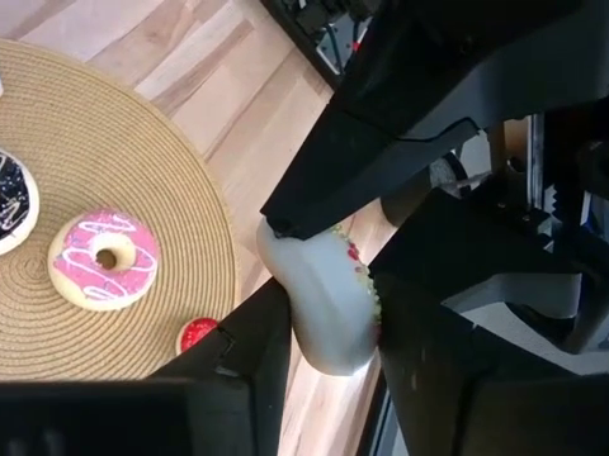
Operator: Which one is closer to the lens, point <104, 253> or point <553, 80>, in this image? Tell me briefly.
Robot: Point <553, 80> is the nearer one.
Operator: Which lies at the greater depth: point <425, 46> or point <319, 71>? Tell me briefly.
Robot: Probably point <319, 71>.
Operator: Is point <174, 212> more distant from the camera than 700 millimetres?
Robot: No
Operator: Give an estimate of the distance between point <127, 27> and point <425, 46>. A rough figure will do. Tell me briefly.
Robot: I'd say 411 millimetres.
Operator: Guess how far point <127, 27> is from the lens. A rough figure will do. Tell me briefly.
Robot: Estimated at 409 millimetres.
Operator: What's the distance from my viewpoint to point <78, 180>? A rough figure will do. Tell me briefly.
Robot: 345 millimetres.
